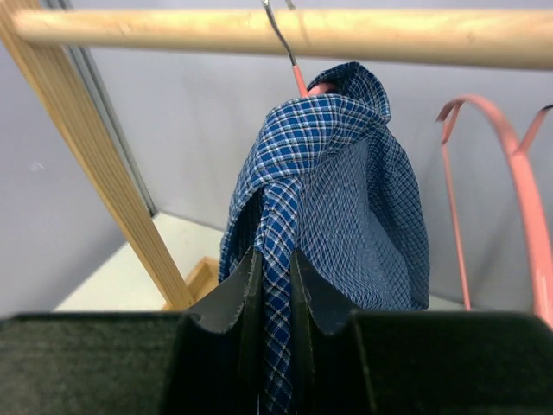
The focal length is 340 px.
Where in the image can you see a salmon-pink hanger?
(301, 82)

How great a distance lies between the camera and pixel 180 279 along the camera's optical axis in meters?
0.653

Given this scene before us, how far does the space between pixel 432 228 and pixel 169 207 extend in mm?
674

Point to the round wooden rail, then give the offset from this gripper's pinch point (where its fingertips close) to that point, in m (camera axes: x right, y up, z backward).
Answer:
[173, 28], offset (-0.078, 0.156, -0.103)

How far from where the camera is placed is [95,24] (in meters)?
0.281

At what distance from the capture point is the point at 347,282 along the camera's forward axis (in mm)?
184

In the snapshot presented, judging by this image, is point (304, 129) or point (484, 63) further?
point (484, 63)

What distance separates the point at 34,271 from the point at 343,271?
801mm

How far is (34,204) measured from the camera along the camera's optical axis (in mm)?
697

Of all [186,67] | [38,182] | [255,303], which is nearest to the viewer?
[255,303]

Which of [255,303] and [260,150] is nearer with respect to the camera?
[255,303]

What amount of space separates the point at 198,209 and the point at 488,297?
682 mm

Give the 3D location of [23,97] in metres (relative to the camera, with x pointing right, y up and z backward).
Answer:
(-0.484, 0.215, -0.632)

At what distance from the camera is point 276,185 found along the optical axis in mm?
151

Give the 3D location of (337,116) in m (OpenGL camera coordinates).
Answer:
(0.029, 0.048, -0.173)

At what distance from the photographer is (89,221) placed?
827mm

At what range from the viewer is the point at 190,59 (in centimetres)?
59.5

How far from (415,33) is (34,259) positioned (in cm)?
84.1

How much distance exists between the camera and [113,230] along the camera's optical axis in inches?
35.54

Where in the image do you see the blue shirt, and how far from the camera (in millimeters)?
[346,199], 194 millimeters
